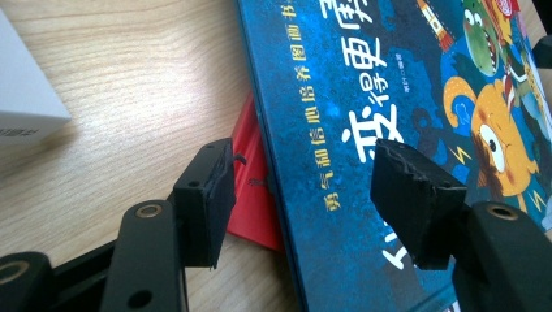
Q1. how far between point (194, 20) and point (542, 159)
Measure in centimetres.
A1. 27.8 centimetres

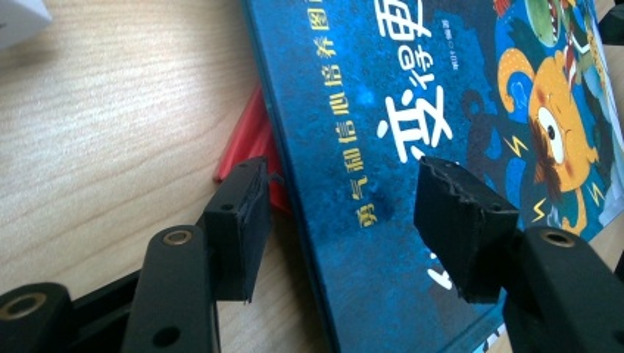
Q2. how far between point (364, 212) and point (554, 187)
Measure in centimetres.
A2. 15.8 centimetres

